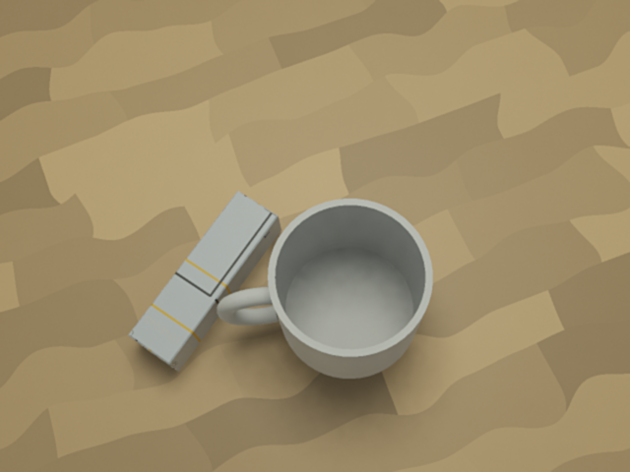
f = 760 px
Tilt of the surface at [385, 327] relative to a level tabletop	0°
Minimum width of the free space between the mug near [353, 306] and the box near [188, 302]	10 millimetres
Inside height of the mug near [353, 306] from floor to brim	72 millimetres
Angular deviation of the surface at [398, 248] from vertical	0°
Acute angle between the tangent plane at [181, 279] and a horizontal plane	0°
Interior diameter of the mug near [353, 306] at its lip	80 millimetres
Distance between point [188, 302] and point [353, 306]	101 millimetres
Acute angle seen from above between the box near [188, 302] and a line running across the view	56°
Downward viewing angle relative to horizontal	70°
